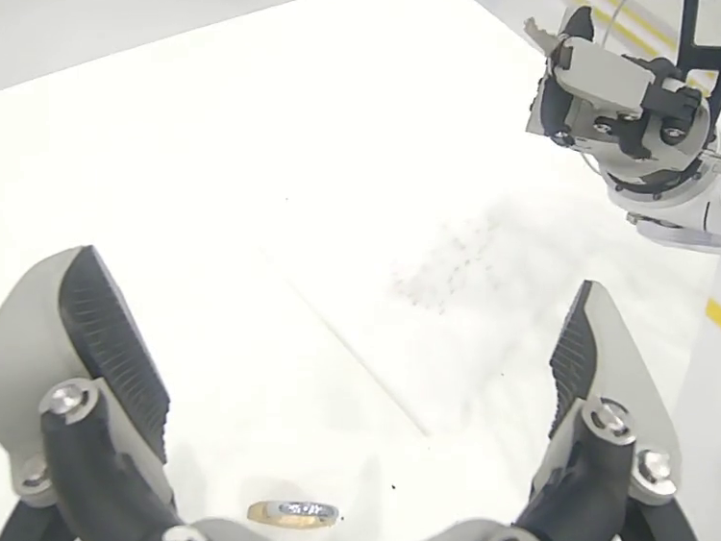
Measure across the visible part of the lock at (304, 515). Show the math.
Physical size ≈ 5.5 cm
Endpoints: (247, 515), (339, 515)
Size in pixels = 339 - 247 = 92 px
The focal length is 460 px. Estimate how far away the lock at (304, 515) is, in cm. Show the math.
Distance = focal length * physical size / size in pixels = 460 * 5.5 / 92 = 27.5 cm
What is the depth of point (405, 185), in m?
0.442
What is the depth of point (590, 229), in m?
0.504
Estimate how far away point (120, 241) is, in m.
0.329
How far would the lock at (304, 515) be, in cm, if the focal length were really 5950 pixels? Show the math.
Distance = focal length * physical size / size in pixels = 5950 * 5.5 / 92 = 355.7 cm
